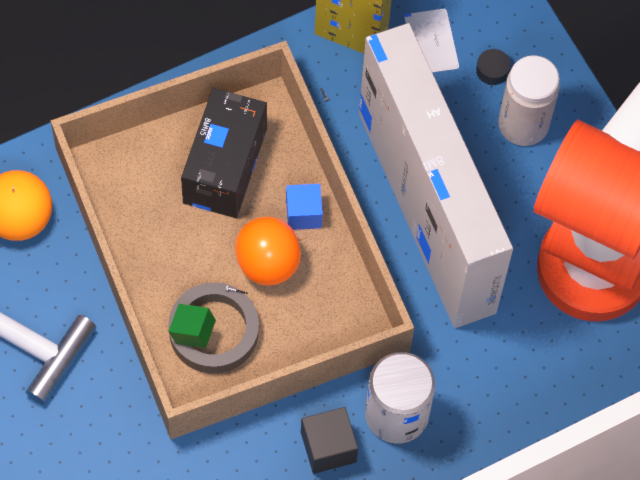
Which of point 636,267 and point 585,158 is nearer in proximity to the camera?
point 585,158

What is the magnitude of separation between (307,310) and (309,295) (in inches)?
0.76

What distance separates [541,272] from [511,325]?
7.2 cm

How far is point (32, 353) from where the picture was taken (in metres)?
2.656

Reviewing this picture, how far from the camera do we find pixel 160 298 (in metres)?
2.702

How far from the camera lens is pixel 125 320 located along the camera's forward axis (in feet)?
8.745

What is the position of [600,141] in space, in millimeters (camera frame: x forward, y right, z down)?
(2262, 277, -97)

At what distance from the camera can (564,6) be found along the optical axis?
3.668 meters

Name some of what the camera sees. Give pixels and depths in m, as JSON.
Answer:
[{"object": "card", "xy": [434, 38], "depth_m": 2.854}, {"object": "block", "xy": [192, 325], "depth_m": 2.624}]

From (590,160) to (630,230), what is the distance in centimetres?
7.9

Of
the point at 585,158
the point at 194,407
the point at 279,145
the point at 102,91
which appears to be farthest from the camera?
the point at 102,91

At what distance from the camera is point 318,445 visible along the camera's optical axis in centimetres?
258.3

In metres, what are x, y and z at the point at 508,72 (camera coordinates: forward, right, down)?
(2.828, 0.233, -0.207)

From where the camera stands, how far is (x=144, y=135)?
9.146 feet

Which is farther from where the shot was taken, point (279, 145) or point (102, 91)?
point (102, 91)

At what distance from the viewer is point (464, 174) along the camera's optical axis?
256.3cm

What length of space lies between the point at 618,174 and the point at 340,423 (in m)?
0.520

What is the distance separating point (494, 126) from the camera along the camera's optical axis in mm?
2808
